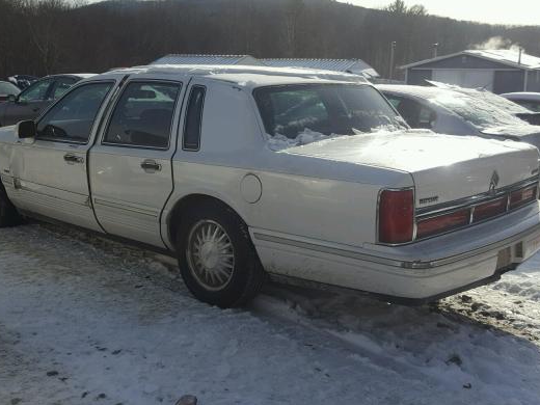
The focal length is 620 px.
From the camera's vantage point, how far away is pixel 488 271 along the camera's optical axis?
3.65 m

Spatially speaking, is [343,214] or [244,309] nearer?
[343,214]

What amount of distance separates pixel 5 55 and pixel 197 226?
66.9m

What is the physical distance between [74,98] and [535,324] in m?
4.09

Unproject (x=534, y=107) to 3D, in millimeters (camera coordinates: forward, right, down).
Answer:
(11749, 5010, -1802)

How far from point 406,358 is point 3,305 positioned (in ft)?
8.87

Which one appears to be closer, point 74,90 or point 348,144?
point 348,144

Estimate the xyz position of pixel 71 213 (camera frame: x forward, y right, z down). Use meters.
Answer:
(5.26, -1.68, 0.09)

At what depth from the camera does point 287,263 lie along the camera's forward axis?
3.75m

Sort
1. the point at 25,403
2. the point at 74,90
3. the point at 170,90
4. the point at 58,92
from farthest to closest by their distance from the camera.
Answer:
the point at 58,92 > the point at 74,90 > the point at 170,90 > the point at 25,403

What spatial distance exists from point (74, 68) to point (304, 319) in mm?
76212

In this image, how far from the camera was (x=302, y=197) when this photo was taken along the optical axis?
358cm

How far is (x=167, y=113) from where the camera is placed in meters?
4.49

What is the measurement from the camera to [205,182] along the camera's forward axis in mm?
4081

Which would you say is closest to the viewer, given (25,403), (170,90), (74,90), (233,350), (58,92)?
(25,403)

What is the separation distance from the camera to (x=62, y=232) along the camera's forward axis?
6237 millimetres

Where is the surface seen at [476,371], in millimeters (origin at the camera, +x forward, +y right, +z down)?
(3524, 1163, 951)

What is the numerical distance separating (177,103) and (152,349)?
5.73 ft

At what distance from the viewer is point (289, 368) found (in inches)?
137

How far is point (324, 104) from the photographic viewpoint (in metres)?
4.51

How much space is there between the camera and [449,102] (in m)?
7.35

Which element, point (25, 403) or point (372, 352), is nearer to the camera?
point (25, 403)

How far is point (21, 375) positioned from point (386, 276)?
2020 millimetres
